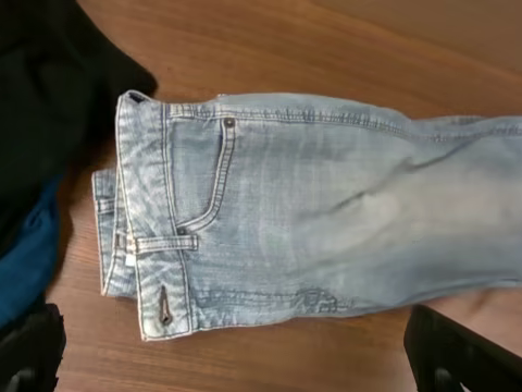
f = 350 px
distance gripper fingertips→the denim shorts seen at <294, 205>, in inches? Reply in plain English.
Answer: Right now, the denim shorts seen at <294, 205> is 9.5 inches from the gripper tips.
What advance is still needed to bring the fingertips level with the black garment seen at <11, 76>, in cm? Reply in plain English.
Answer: The approach-axis offset between the TCP and the black garment seen at <11, 76> is 21.2 centimetres.
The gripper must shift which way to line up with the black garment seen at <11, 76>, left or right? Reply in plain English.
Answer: The lateral correction needed for the black garment seen at <11, 76> is to the left.
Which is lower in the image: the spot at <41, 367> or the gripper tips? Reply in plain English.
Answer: The spot at <41, 367> is lower in the image.
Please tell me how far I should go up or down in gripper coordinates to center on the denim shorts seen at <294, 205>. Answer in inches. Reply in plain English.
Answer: The gripper's vertical error to the denim shorts seen at <294, 205>, expressed in its own frame, is 3.1 inches down.
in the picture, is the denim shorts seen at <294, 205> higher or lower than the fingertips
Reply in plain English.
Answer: In the picture, the denim shorts seen at <294, 205> appears higher than the fingertips.
